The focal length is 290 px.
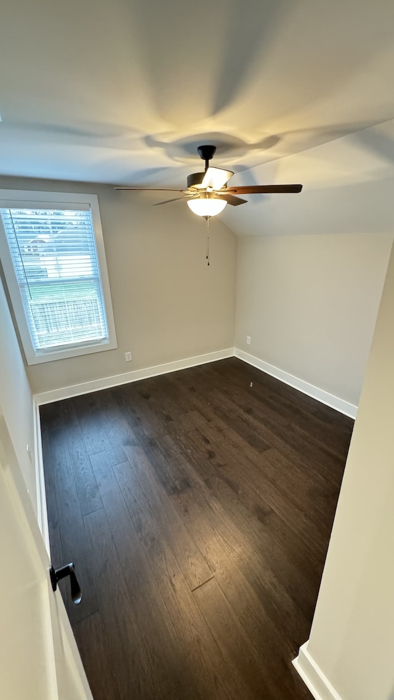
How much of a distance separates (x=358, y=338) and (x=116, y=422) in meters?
2.49

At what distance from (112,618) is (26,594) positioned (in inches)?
46.4

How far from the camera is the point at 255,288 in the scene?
375 cm

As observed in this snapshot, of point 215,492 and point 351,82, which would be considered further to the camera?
point 215,492

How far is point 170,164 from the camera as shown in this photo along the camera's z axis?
213 cm

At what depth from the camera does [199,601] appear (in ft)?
4.72

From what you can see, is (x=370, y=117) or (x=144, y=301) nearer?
(x=370, y=117)

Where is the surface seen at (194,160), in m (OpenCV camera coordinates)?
(-0.02, -1.36, 2.05)

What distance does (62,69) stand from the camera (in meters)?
0.99

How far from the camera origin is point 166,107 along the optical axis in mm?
1276

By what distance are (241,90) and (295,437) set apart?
2478 mm

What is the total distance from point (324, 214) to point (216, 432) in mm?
2197

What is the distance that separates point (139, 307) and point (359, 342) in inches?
94.1

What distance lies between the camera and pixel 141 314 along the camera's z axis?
11.4 feet

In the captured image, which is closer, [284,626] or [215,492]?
[284,626]

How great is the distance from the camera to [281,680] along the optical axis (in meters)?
1.18

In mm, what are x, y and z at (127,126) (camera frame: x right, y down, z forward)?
(-354, -1134, 1447)

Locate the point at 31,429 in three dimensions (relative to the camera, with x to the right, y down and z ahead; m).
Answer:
(-1.39, 0.67, 2.39)

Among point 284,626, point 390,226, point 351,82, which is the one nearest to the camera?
point 351,82

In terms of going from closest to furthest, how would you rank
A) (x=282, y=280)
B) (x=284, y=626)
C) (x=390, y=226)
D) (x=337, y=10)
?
(x=337, y=10), (x=284, y=626), (x=390, y=226), (x=282, y=280)

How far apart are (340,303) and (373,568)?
2.39 m

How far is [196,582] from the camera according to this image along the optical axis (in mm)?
1516

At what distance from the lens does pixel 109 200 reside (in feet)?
9.73
